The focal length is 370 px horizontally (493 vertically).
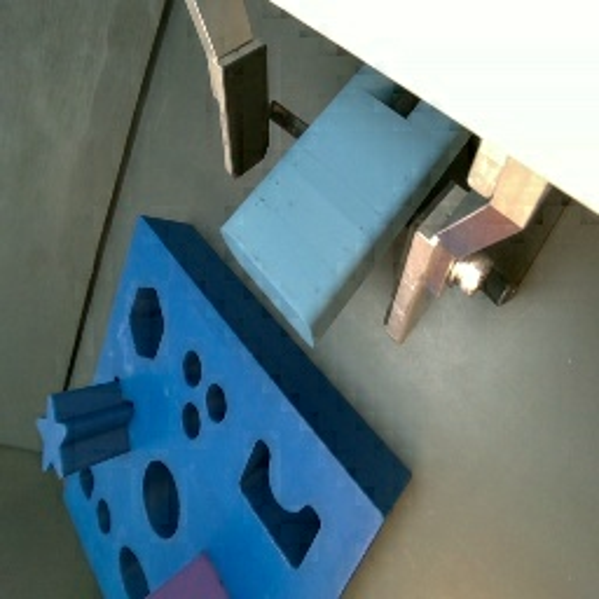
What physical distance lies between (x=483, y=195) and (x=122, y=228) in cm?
35.6

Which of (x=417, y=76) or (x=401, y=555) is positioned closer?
(x=417, y=76)

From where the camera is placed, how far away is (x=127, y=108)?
1.127 feet

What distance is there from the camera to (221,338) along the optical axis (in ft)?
0.753

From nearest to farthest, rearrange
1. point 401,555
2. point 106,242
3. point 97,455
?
point 401,555 → point 97,455 → point 106,242

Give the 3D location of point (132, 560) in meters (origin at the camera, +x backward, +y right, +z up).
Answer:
(-0.305, -0.135, -0.163)

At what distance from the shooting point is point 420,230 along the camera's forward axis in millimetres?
106

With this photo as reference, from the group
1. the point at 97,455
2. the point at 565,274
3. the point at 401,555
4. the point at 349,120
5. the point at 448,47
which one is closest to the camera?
the point at 448,47

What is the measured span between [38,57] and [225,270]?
225 millimetres

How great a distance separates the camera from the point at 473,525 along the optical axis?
197mm

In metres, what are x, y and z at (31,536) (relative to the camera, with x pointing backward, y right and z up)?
(-0.402, -0.289, -0.196)

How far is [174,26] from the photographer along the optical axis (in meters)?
0.326

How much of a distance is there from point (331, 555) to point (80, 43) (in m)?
0.365

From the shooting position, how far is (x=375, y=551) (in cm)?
22.9

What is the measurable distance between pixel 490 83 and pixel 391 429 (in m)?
0.181

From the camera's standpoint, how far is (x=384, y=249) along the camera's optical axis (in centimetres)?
14.7

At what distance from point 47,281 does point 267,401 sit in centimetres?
31.1

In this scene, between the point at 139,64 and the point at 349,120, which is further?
the point at 139,64

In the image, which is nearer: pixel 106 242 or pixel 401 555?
pixel 401 555

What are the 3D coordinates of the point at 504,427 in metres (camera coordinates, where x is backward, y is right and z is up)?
(-0.189, 0.110, -0.049)

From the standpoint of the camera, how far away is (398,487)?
0.652 ft

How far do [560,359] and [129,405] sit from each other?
279 mm

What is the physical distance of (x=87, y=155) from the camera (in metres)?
0.352
